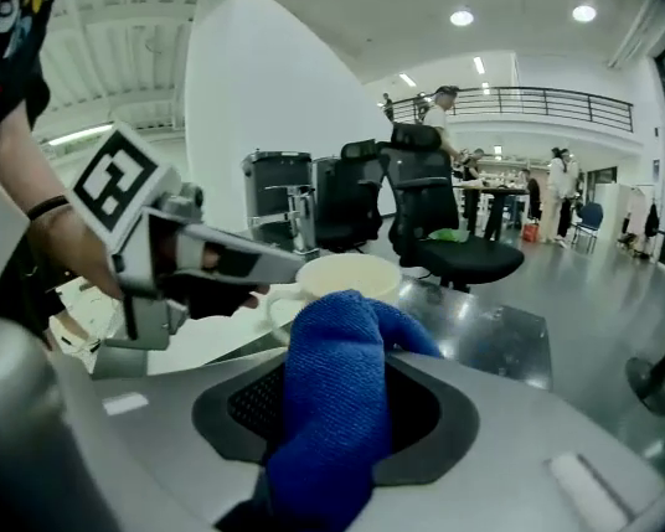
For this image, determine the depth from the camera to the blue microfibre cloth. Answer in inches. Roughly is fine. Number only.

3

